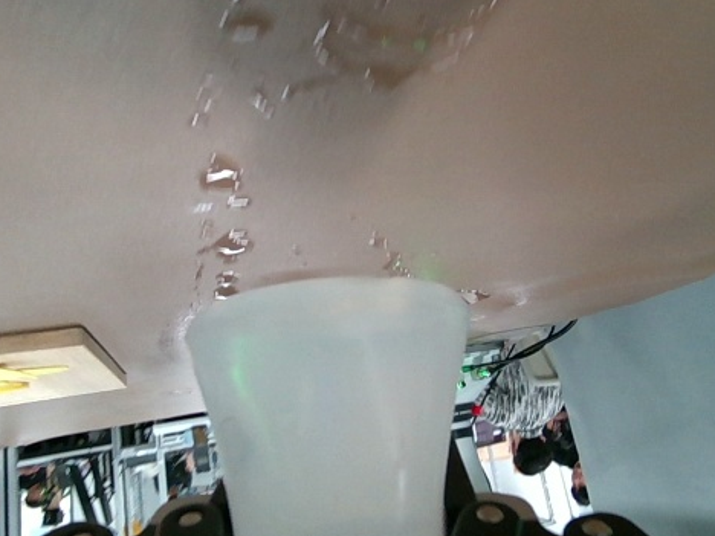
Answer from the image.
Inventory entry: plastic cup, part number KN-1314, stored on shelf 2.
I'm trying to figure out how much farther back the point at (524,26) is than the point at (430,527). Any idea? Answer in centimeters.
6.5 cm.

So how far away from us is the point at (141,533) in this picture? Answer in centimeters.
12.0 cm.

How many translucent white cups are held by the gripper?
There is one.

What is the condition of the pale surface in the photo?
It is a smooth, shiny surface with wet drops and small puddles on it.

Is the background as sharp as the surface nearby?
No, the background looks less clear and partly overexposed.

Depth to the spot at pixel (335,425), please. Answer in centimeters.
12.4 cm.

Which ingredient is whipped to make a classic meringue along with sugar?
Egg whites

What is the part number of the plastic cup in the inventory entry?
KN-1314

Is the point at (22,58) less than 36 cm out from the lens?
Yep.

